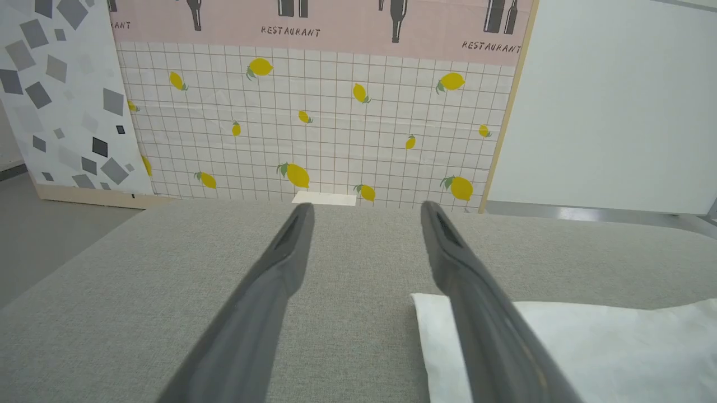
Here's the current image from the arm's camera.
<question>Which is farther from the spot the photo was taken from, the spot at pixel (274, 163) or the spot at pixel (586, 258)?</question>
<answer>the spot at pixel (274, 163)</answer>
<question>Who's closer to the camera, the spot at pixel (358, 235) or the lemon-print board at (314, 123)?</question>
<answer>the spot at pixel (358, 235)</answer>
<question>What's the 3D distance the spot at pixel (244, 249) to the lemon-print board at (314, 123)? Answer in cm. A rough figure will do.</question>
<answer>66cm</answer>
<question>Please compute the straight-line distance between the spot at pixel (47, 238) and the spot at pixel (274, 163). Answer in cm. A rough figure will do.</question>
<answer>85cm</answer>
<question>how far the spot at pixel (586, 258) from the spot at pixel (415, 171)
Answer in cm. A rough figure will do.</question>
<answer>65cm</answer>
<question>How far is the spot at pixel (138, 361) away from the spot at pixel (358, 235)? Answer in cm. A rough figure will do.</question>
<answer>26cm</answer>
